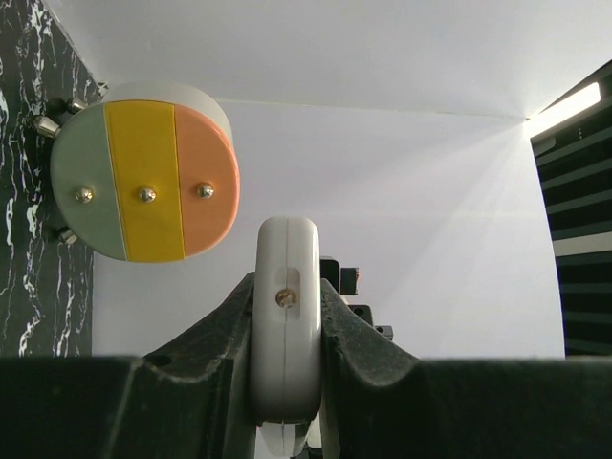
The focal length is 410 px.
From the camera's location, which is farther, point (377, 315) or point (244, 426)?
point (377, 315)

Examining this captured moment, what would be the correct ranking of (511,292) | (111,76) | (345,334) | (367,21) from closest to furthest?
(345,334) → (367,21) → (111,76) → (511,292)

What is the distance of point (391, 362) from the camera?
0.074 m

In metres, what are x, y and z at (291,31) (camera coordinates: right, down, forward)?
(-0.025, -0.330, 0.687)

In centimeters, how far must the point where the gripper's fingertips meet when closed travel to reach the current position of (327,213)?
73.6

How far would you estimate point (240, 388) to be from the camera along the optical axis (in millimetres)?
92

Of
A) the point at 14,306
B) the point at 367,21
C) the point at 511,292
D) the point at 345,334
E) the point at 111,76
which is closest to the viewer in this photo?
the point at 345,334

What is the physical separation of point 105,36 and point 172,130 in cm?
29.5

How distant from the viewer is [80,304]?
65.5 centimetres

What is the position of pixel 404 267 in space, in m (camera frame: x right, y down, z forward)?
(0.206, 0.080, 0.878)

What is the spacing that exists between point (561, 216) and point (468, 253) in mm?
1887

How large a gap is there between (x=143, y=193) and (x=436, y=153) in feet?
2.190

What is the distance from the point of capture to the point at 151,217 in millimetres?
552

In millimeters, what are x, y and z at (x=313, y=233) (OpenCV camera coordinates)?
(2, 1, 115)

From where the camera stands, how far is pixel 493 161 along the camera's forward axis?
96.2cm

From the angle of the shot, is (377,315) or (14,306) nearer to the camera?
(14,306)

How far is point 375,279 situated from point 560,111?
2172mm

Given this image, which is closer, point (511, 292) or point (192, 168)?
point (192, 168)

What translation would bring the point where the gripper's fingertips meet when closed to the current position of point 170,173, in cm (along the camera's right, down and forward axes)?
(-16.8, -9.1, 38.1)

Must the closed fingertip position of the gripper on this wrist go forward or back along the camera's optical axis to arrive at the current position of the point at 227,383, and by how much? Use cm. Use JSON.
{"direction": "back", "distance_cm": 7.4}

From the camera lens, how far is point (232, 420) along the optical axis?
3.19 inches

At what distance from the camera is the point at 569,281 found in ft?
7.783

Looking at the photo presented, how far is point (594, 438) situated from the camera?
3.1 cm

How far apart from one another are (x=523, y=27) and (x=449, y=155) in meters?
0.300

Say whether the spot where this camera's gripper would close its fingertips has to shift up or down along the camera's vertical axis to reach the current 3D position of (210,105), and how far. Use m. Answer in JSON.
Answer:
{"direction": "up", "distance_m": 0.201}

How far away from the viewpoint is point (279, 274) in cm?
10.7

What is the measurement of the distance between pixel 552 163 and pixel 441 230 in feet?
6.550
